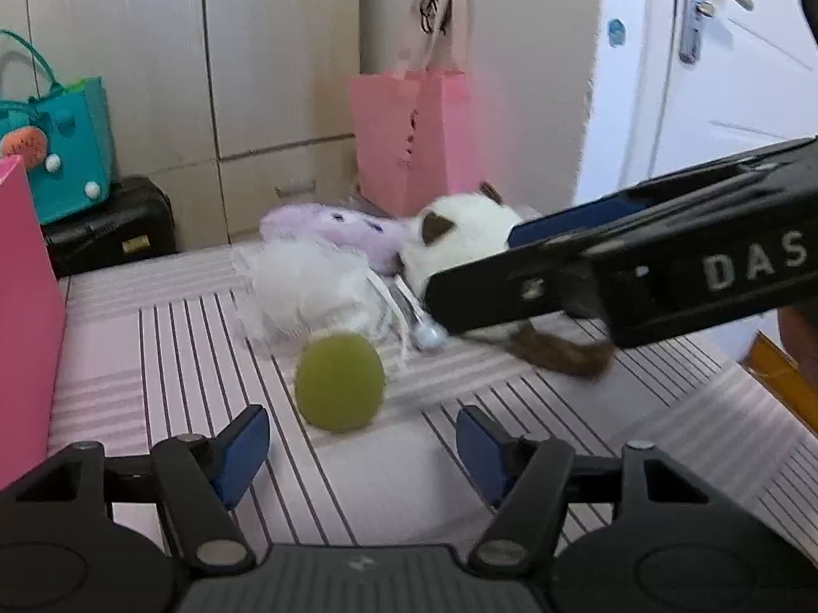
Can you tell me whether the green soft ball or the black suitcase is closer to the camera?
green soft ball
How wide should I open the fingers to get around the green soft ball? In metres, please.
0.038
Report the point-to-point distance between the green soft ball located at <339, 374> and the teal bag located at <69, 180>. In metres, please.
0.700
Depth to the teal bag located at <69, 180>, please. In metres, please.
0.662
